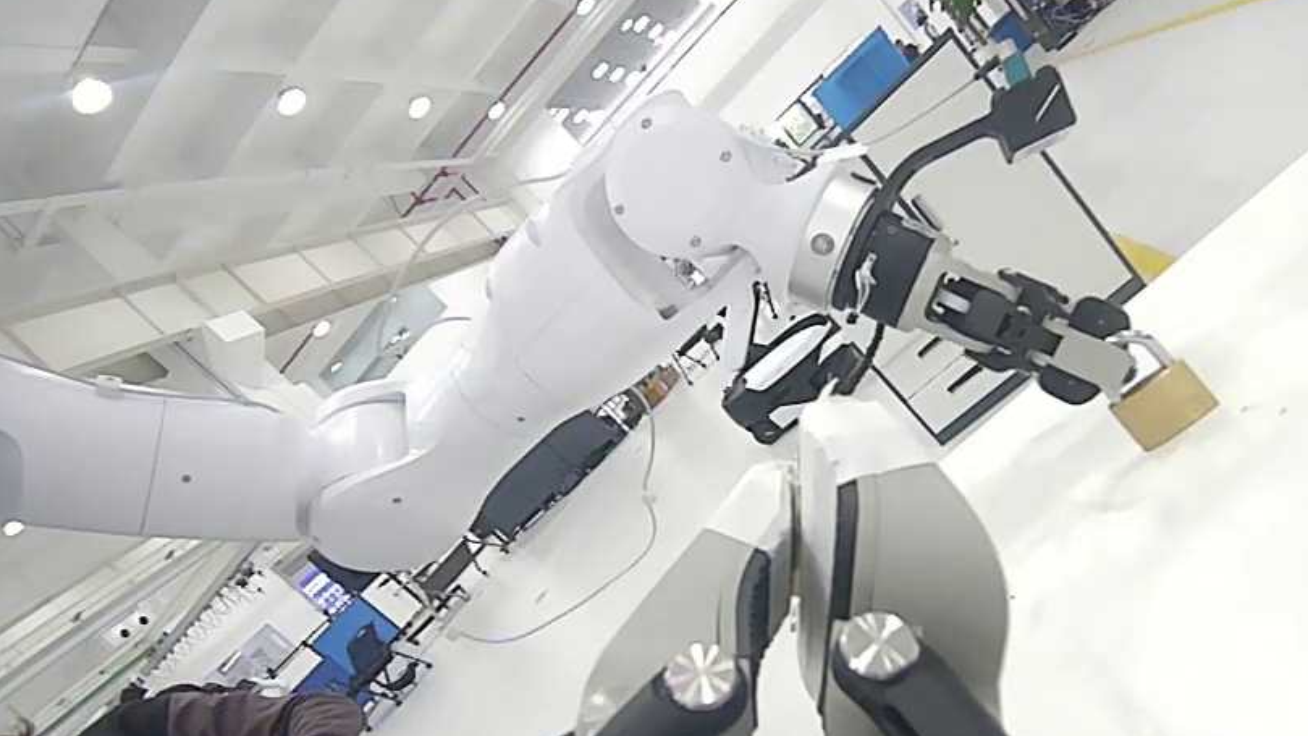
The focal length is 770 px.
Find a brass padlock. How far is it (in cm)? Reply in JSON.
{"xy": [1166, 398], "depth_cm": 40.2}
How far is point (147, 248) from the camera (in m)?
4.712
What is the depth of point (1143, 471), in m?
0.408
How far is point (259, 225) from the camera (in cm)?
541.0
